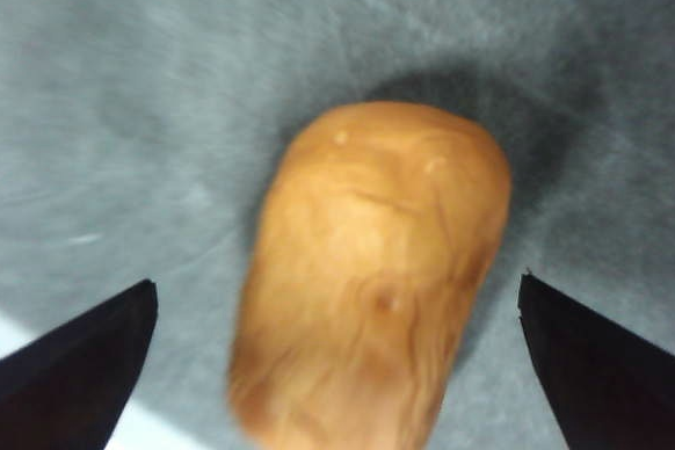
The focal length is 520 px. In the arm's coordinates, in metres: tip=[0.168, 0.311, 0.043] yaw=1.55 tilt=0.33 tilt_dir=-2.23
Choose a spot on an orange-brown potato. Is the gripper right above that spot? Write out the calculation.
Orange-brown potato: pixel (386, 209)
Going straight down, the gripper lands at: (341, 295)
Offset right in the picture ≈ 0.014 m
Offset up in the picture ≈ 0.028 m
Picture right, in the arm's axes = (cos(yaw), sin(yaw)) = (cos(1.55), sin(1.55)) = (0.021, 1.000)
Picture up, in the arm's axes = (-sin(yaw), cos(yaw)) = (-1.000, 0.021)
Move = offset right * picture right + offset up * picture up = 0.014 * (0.021, 1.000) + 0.028 * (-1.000, 0.021) = (-0.028, 0.015) m
Target = tip + move = (0.168, 0.311) + (-0.028, 0.015) = (0.140, 0.326) m
Distance to move = sqrt((-0.028)^2 + 0.015^2) = 0.032 m
Lined up (within 0.02 m)? 0.032 >= 0.02, so no
